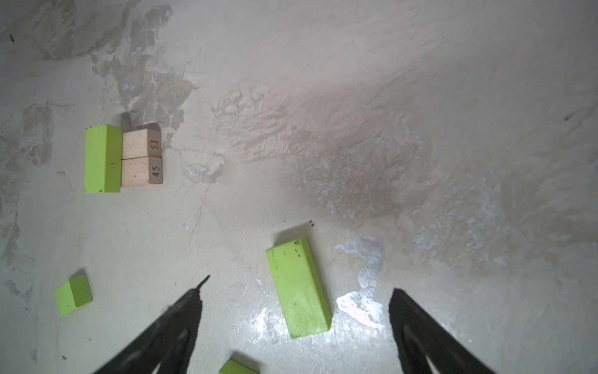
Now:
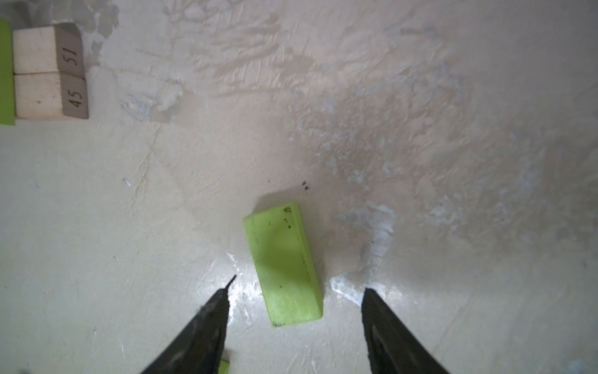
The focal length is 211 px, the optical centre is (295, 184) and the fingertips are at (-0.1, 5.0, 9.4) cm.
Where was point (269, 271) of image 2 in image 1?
[286, 291]
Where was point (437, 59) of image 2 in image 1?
[401, 124]
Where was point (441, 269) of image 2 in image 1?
[428, 289]
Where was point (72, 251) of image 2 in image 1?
[147, 279]
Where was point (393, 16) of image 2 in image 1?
[365, 98]
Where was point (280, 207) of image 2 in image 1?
[292, 241]
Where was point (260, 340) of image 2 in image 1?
[284, 354]
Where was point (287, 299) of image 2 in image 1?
[301, 315]
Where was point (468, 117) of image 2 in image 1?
[431, 164]
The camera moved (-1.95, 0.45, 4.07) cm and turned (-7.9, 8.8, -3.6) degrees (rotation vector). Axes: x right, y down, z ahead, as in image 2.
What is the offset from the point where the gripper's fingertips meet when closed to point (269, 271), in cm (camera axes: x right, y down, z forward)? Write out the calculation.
In image 1: (286, 291)
Lens distortion: small
Without the rotation = (286, 291) rotated by (7.9, -8.8, 3.6) degrees = (249, 257)
Disparity in x = 249 − 269 = -20 px
Pixels from centre = 249 − 295 = -46 px
Depth = (focal length × move right − pixels from centre × move ahead) / disparity = (211 × (-1.95) − (-46) × 4.07) / (-20) = (-411.45 − (-187.22)) / (-20) = -224.23 / (-20) = 11.2 cm
Right of the camera ≈ -1.4 cm
Down from the camera ≈ 4.3 cm
Offset = (right, down, depth) − fingertips = (-1.4, 4.3, 11.2) − (-0.1, 5.0, 9.4) = (-1.3, -0.7, 1.8) cm
Is that point where the fingertips would close? no
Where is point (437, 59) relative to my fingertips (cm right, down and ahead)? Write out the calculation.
In image 1: (401, 124)
Lens distortion: small
Without the rotation = (401, 124) rotated by (7.9, -8.8, 3.6) degrees = (371, 102)
Disparity in x = 371 − 437 = -66 px
Pixels from centre = 371 − 295 = 76 px
Depth = (focal length × move right − pixels from centre × move ahead) / disparity = (211 × (-1.95) − 76 × 4.07) / (-66) = (-411.45 − 309.32) / (-66) = -720.77 / (-66) = 10.9 cm
Right of the camera ≈ 7.4 cm
Down from the camera ≈ -6.1 cm
Offset = (right, down, depth) − fingertips = (7.4, -6.1, 10.9) − (-0.1, 5.0, 9.4) = (7.5, -11.1, 1.5) cm
Is that point where the fingertips would close? no
